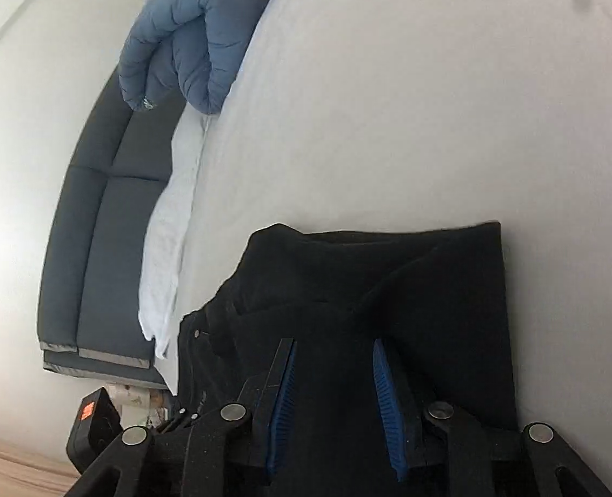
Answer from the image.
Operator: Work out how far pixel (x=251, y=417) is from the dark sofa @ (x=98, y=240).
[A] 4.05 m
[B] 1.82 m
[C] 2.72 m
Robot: B
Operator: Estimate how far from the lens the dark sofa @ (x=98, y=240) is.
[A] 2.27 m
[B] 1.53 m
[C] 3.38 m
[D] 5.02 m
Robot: B
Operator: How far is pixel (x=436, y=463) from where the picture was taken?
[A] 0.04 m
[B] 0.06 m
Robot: B
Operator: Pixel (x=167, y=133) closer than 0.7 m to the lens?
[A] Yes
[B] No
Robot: B
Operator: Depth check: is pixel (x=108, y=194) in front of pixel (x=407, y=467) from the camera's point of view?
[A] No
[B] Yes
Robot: A
